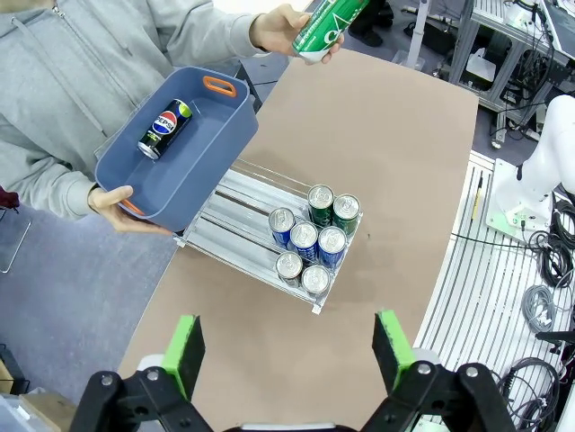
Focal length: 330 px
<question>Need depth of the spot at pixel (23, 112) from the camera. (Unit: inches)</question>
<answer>About 17.0 in</answer>
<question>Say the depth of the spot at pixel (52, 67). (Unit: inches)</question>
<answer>About 17.0 in</answer>
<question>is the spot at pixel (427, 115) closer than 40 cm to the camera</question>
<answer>No</answer>
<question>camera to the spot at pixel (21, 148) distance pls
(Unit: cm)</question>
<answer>About 48.1 cm</answer>
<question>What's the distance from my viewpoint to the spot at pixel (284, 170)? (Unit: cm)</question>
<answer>About 81.0 cm</answer>
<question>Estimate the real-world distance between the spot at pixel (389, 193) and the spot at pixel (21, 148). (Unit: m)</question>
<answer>About 0.838 m</answer>
